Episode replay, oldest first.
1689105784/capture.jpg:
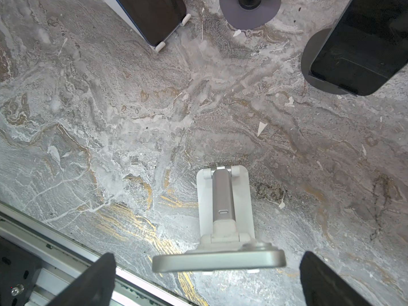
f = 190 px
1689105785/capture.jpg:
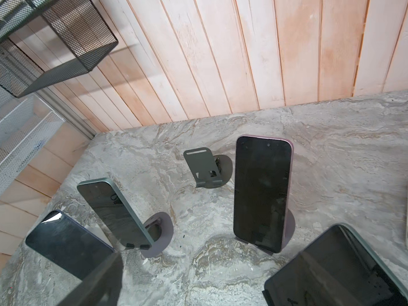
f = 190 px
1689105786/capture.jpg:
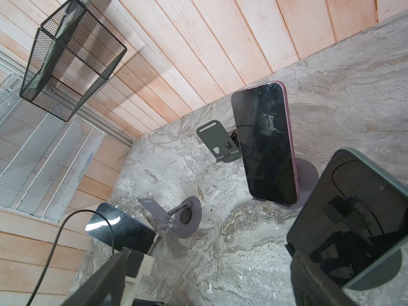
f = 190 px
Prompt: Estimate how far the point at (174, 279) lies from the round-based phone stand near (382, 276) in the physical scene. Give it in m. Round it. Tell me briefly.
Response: Roughly 0.32 m.

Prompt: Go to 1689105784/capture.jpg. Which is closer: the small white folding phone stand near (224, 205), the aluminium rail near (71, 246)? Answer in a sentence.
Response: That would be the small white folding phone stand.

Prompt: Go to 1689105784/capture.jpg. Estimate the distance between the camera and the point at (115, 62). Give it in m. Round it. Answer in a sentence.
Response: I'd estimate 0.29 m.

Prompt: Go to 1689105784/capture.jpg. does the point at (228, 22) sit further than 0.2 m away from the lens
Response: yes

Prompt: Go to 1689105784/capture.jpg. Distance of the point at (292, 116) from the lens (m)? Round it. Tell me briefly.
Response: Depth: 0.25 m.

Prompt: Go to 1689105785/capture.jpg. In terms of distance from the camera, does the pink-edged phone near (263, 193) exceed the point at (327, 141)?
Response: no

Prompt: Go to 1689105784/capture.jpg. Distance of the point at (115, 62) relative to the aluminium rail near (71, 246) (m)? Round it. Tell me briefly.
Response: Close to 0.25 m.

